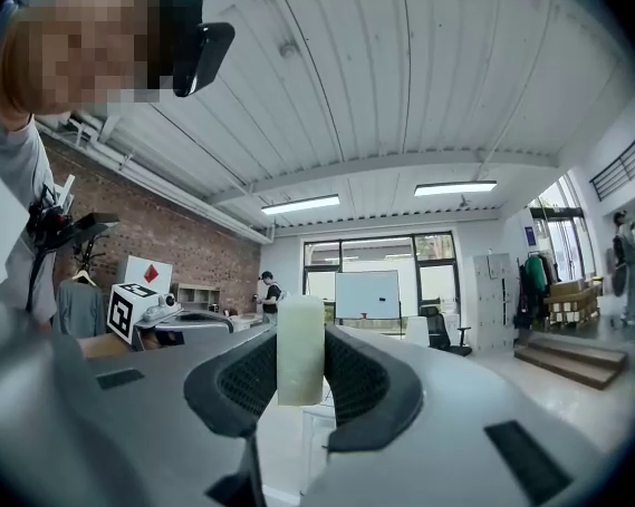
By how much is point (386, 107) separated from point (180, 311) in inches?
75.47

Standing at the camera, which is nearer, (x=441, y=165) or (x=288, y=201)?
(x=441, y=165)

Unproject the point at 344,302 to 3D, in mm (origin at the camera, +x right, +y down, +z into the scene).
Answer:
(513, 936, 3160)

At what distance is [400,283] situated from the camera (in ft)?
11.384

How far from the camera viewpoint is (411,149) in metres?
1.651

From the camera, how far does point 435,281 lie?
3.262m

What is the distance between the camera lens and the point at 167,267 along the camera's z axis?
4.905 feet

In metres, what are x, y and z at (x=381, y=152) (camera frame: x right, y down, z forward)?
(0.766, -1.179, 1.736)

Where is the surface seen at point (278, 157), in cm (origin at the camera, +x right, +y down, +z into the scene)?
(-46.6, -117.2, 183.6)

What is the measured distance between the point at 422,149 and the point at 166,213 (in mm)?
3554

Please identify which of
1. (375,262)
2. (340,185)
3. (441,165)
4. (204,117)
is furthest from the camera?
(375,262)

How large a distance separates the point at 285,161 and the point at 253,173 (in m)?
0.523

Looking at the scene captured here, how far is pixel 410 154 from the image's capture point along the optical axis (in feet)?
5.539

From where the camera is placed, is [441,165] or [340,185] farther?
[340,185]

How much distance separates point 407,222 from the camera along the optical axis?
3.309 metres

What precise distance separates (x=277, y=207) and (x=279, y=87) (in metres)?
1.538

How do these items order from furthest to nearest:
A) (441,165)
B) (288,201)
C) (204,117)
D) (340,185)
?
(288,201)
(340,185)
(441,165)
(204,117)

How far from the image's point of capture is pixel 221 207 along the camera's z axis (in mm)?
2980

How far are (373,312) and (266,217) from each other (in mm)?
2897

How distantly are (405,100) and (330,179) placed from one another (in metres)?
1.188

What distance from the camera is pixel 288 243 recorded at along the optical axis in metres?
4.126

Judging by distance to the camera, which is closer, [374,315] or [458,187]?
[458,187]

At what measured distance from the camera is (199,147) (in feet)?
4.957
